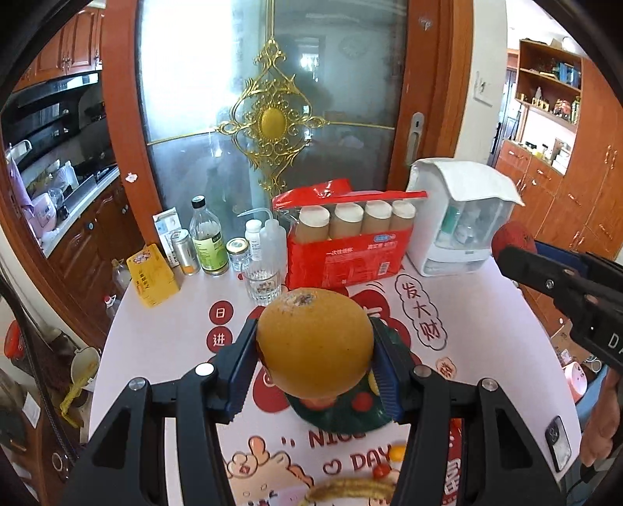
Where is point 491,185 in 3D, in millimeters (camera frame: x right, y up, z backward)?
(418, 180, -411)

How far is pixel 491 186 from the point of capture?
16.16 inches

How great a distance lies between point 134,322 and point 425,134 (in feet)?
2.809

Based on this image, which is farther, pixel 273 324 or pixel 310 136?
pixel 310 136

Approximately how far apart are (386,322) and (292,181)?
399 mm

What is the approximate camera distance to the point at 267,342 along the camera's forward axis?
0.092 metres

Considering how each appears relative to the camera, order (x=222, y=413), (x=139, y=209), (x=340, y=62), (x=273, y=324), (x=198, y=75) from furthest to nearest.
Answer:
(x=139, y=209), (x=340, y=62), (x=198, y=75), (x=273, y=324), (x=222, y=413)

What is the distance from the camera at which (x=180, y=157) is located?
46.7 centimetres

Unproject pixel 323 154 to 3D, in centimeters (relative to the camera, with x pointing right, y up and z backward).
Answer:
(3.2, 26.2, -53.2)

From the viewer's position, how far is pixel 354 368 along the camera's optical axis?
9.0cm

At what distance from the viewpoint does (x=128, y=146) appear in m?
0.383

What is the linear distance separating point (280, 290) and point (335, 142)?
370 mm

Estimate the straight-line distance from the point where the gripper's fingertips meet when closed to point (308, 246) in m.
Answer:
0.312

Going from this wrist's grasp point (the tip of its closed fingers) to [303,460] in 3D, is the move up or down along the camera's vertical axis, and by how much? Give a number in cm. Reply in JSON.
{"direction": "down", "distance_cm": 27.5}

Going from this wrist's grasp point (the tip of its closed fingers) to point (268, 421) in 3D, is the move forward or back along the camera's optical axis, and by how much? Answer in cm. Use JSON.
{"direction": "forward", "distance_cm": 20.0}

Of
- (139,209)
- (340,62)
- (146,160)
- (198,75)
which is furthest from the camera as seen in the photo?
(139,209)

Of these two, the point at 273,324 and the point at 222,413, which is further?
the point at 273,324

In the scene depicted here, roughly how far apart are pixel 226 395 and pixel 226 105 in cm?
53.9

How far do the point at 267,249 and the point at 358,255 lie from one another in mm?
198

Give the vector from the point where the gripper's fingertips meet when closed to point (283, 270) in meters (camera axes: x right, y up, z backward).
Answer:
(-0.057, 0.021, -0.388)

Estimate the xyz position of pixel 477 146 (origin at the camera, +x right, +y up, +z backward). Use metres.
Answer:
(0.493, 0.344, -0.513)

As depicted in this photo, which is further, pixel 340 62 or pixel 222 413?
pixel 340 62

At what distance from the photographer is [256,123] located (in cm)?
45.2

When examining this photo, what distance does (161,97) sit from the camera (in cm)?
35.5

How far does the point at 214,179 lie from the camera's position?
525 mm

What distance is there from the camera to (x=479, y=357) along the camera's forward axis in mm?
408
